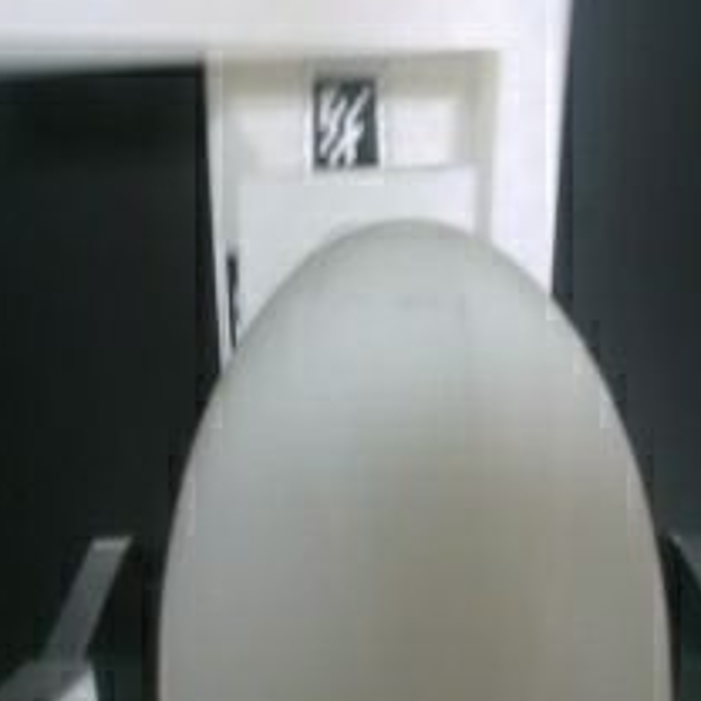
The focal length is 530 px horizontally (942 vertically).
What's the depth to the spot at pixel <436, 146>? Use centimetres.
18.1 centimetres.
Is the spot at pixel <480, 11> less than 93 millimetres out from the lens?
No.
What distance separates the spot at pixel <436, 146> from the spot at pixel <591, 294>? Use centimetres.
6.9 centimetres.
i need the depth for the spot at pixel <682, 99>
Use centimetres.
18.9 centimetres.
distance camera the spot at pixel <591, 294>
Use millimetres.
198 millimetres.
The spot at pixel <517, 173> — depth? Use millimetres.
164 millimetres.
